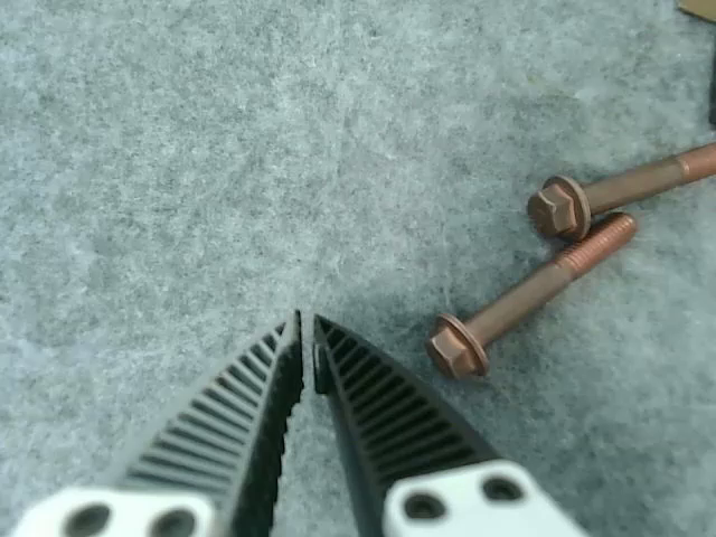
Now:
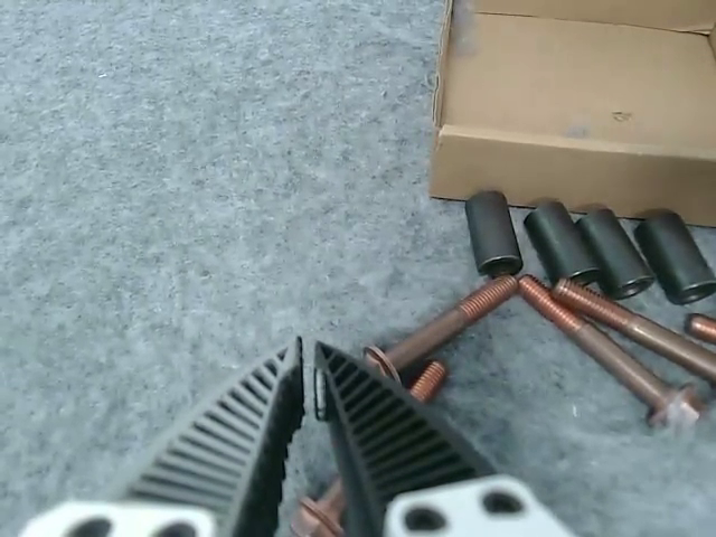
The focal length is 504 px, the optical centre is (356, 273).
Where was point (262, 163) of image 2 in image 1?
out of view
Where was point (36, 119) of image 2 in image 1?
out of view
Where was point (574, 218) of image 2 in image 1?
out of view
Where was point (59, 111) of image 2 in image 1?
out of view
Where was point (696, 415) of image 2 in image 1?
out of view
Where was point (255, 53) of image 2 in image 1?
out of view
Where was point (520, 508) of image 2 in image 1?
on the gripper
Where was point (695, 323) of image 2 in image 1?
out of view
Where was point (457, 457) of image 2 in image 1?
on the gripper
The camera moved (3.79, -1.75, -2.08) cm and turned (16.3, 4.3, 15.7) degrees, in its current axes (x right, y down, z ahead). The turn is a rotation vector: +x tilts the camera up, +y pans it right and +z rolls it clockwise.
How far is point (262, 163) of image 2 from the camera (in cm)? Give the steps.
Match in image 1: out of view, so can't triangulate
Depth by eye ≈ 22.8 cm
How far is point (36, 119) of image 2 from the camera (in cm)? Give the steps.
Match in image 1: out of view, so can't triangulate
Depth by eye ≈ 25.0 cm
